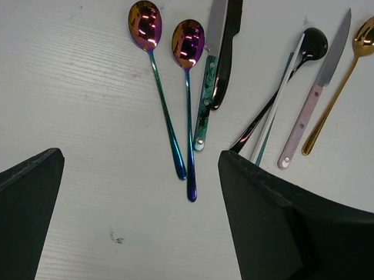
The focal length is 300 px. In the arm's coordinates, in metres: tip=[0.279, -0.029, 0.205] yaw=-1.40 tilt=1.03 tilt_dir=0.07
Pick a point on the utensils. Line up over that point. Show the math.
Utensils: at (227, 47)
Going straight down, the gripper lands at: (118, 159)
Gap right in the picture: about 0.127 m
Gap up in the picture: about 0.134 m
Picture right, in the arm's axes = (cos(yaw), sin(yaw)) = (cos(-1.40), sin(-1.40)) = (0.170, -0.985)
Picture up, in the arm's axes = (-sin(yaw), cos(yaw)) = (0.985, 0.170)
Move = gap right * picture right + gap up * picture up = 0.127 * (0.170, -0.985) + 0.134 * (0.985, 0.170) = (0.154, -0.102) m
New position = tip + move = (0.279, -0.029) + (0.154, -0.102) = (0.433, -0.131) m
Length of the move = sqrt(0.154^2 + (-0.102)^2) = 0.185 m
Lined up before the move (within 0.02 m)? 0.185 >= 0.02, so no
